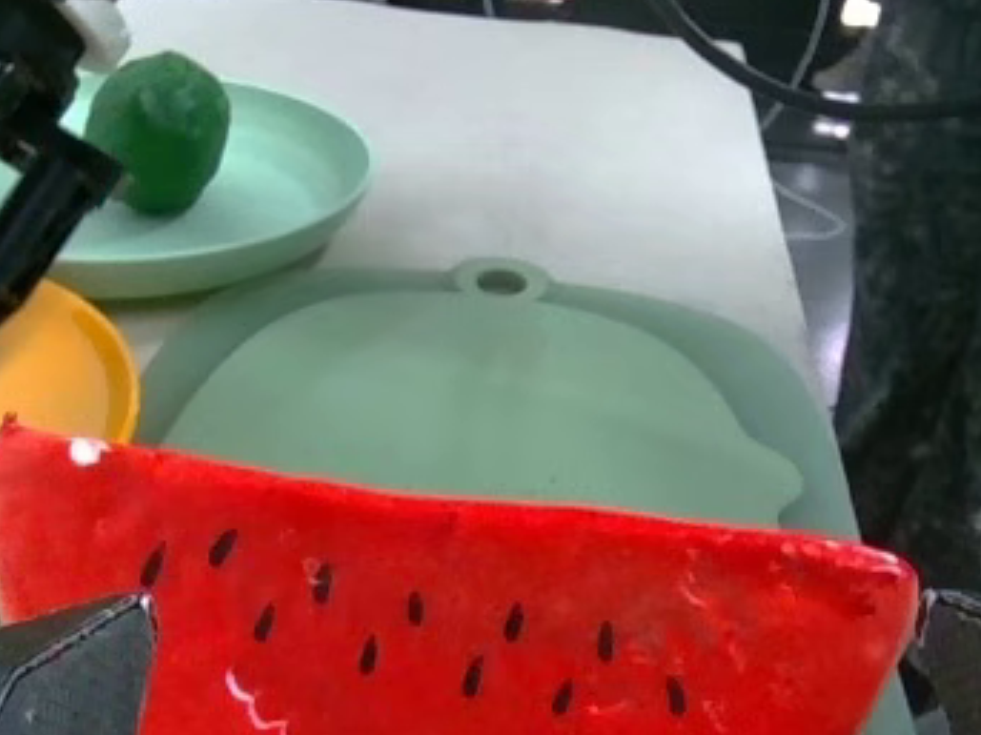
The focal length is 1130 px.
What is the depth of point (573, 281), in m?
0.421
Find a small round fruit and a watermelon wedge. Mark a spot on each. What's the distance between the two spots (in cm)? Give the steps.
Small round fruit: pixel (155, 130), depth ≈ 41.2 cm
Watermelon wedge: pixel (441, 713), depth ≈ 18.8 cm
Offset in the image plane ≈ 20.8 cm
Depth offset = 41.2 - 18.8 = 22.4 cm
Distance = sqrt(offset in the image plane^2 + depth offset^2) = sqrt(20.8^2 + 22.4^2) = 30.6 cm
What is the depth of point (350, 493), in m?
0.185
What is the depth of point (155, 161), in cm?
41.9
